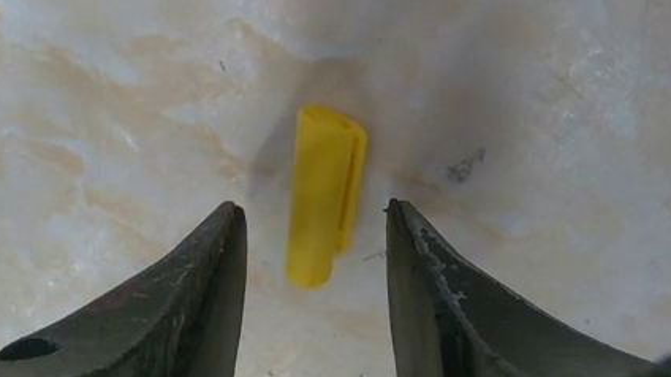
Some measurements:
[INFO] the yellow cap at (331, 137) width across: 1.4 cm
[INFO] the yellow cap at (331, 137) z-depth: 14.3 cm
